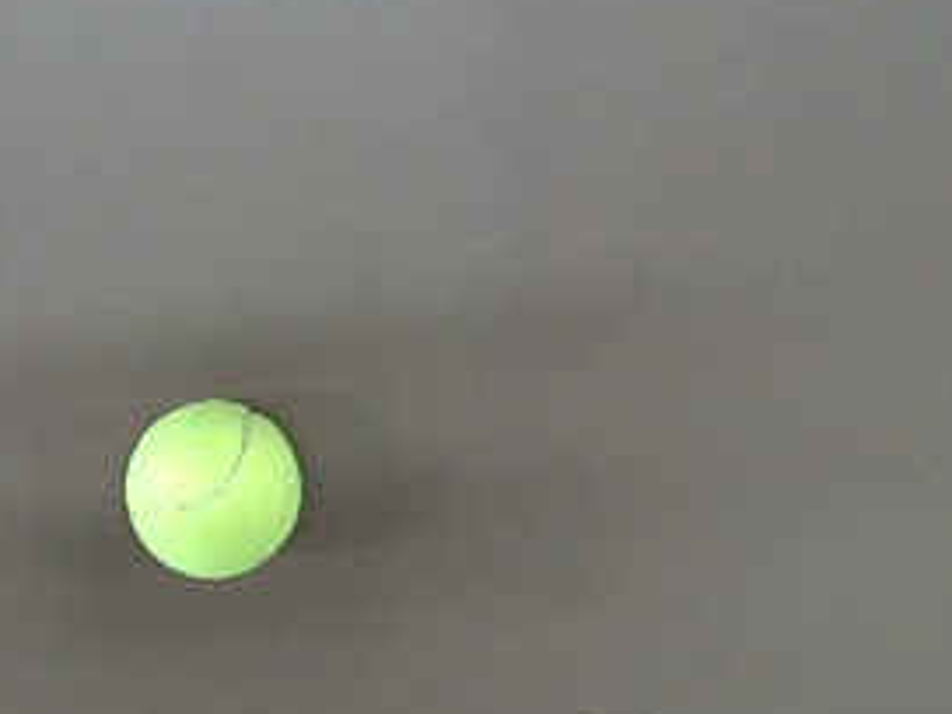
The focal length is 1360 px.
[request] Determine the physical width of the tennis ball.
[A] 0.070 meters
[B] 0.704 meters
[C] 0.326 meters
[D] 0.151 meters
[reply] [A]
